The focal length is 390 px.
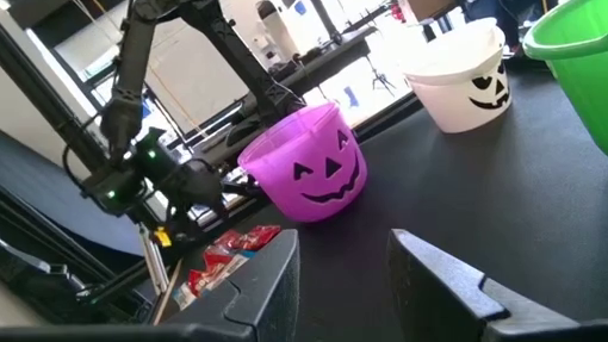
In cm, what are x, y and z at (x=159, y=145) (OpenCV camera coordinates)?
(-23.1, -4.0, 62.0)

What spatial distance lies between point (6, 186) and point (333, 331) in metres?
2.96

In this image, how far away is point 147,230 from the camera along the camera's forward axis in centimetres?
75.5

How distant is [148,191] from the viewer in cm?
64.3

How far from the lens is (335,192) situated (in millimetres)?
538

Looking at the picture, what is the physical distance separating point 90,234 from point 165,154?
8.439 feet

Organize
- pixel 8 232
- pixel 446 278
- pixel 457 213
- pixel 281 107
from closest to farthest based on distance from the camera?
1. pixel 446 278
2. pixel 457 213
3. pixel 281 107
4. pixel 8 232

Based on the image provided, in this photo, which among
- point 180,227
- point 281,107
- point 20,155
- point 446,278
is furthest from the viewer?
point 20,155

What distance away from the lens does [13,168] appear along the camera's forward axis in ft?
9.21

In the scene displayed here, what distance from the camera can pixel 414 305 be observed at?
0.278ft

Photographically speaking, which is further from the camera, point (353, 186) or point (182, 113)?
point (182, 113)

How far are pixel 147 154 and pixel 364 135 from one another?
1.337 feet

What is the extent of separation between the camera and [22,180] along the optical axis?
274.6cm

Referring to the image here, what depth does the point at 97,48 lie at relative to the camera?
3.44 m

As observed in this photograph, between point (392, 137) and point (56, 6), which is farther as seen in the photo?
point (56, 6)

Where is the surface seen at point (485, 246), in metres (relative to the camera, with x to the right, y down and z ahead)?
(0.164, 0.068, 0.344)

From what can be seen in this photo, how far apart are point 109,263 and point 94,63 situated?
71.19 inches

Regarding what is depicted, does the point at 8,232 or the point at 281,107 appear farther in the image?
the point at 8,232

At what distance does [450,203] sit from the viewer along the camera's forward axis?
433mm

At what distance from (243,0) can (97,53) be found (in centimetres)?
156.7

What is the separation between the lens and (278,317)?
72 millimetres

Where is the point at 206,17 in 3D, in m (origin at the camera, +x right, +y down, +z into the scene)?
(-0.166, -0.263, 0.667)

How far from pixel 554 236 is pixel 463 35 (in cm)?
36.6
